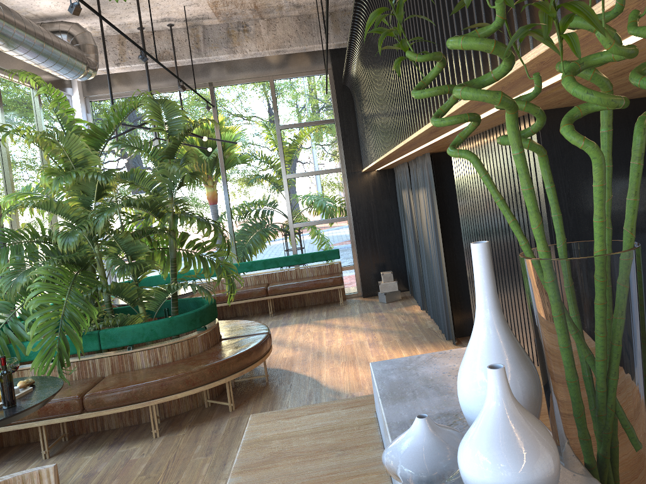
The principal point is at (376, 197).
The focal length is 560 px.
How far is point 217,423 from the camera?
4.57 meters

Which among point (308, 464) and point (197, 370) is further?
point (197, 370)

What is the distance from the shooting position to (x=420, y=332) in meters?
6.52

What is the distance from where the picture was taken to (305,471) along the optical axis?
1.39 meters

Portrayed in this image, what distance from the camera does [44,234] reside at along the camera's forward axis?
211 inches

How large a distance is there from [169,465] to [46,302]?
1.69 m

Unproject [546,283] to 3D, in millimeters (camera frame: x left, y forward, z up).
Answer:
(-282, 927, -144)

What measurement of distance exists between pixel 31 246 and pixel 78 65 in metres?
2.46

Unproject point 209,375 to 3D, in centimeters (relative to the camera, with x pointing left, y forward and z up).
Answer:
(136, 459, -146)

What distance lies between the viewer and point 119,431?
4.68m

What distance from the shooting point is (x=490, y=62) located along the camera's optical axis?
2.04 m

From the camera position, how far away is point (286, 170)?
9200 millimetres

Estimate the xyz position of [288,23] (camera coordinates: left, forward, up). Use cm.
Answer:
(131, 833, 258)

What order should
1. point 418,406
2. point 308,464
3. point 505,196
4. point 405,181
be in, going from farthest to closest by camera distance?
point 405,181 > point 505,196 > point 308,464 > point 418,406

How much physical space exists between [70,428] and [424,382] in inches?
176

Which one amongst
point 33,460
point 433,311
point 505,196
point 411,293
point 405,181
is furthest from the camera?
point 411,293

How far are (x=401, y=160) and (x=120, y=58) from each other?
14.8 feet

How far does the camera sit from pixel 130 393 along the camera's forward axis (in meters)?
4.32

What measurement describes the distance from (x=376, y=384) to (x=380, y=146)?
15.6 feet

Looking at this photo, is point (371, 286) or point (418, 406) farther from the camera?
point (371, 286)

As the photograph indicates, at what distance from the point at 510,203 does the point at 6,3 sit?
6.37 metres

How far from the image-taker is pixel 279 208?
9.19 m

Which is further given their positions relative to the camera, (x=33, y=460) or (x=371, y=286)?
(x=371, y=286)
